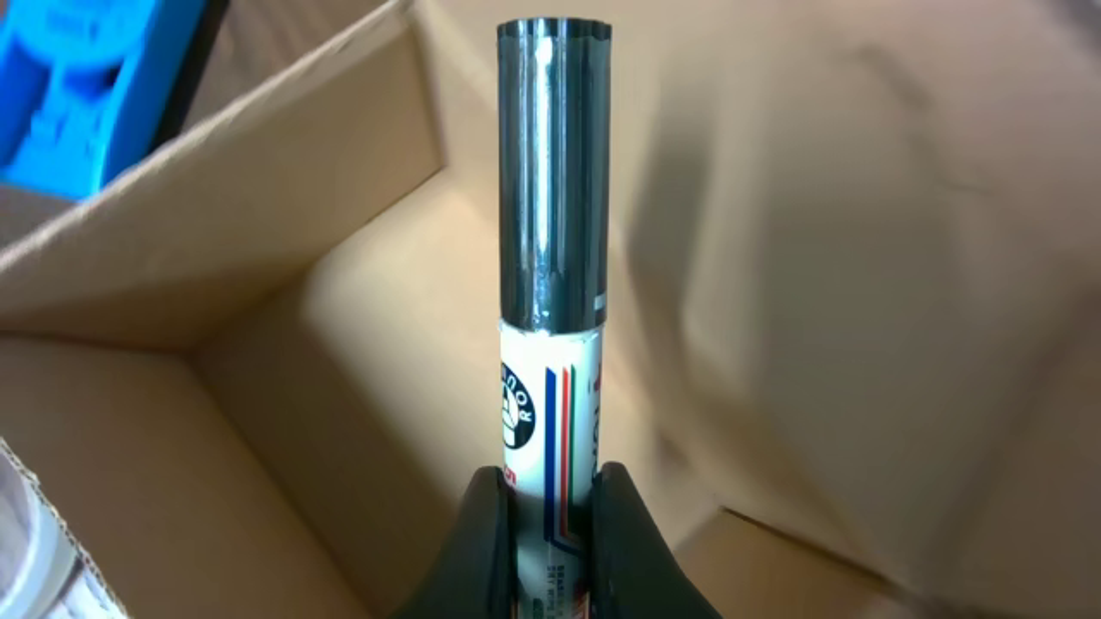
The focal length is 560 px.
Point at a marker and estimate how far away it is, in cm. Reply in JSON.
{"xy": [553, 50], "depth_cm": 6.7}
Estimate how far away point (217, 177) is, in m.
0.143
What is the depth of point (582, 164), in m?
0.071
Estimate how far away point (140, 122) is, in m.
0.217
